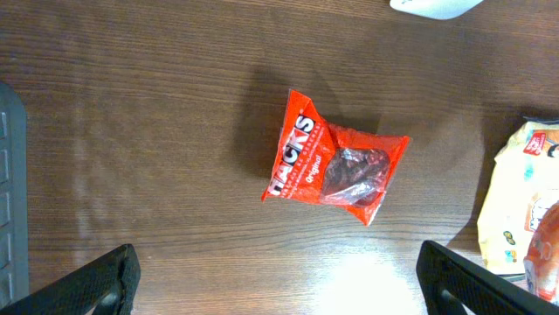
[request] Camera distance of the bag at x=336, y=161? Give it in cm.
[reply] The distance between the lens and the bag at x=336, y=161 is 30.5 cm.
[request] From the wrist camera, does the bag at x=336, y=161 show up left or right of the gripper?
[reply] For alignment with the bag at x=336, y=161, the direction of travel is right.
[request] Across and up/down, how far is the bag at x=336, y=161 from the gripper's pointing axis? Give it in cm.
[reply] The alignment correction needed for the bag at x=336, y=161 in the gripper frame is 6.0 cm right and 6.5 cm down.
